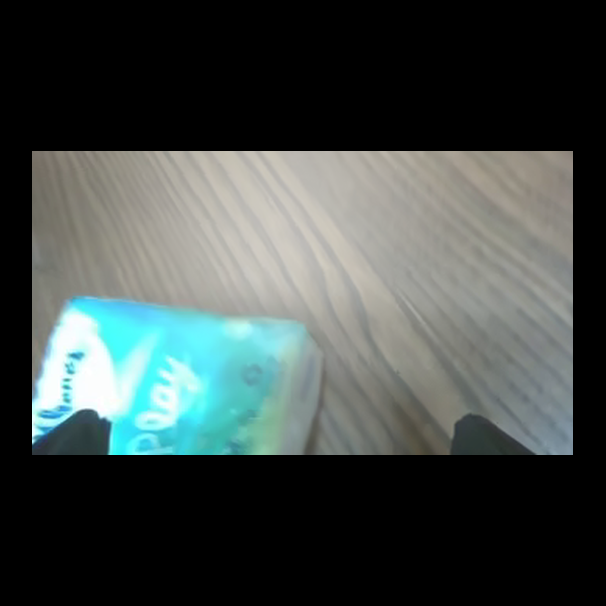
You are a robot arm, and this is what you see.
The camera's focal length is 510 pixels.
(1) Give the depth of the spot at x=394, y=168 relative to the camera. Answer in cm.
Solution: Roughly 16.1 cm from the viewpoint.
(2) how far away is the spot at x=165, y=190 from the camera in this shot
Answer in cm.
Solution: It's 18.2 cm away.
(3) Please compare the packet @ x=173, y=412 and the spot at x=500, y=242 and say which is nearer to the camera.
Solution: That would be the packet @ x=173, y=412.
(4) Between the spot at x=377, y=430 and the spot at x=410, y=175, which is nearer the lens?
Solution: The spot at x=377, y=430 is closest.
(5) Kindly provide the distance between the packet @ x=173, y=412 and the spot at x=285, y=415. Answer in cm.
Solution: It's about 2.8 cm.
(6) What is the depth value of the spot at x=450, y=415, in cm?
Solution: I'd say 13.5 cm.
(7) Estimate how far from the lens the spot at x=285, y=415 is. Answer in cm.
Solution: Maybe 12.0 cm.
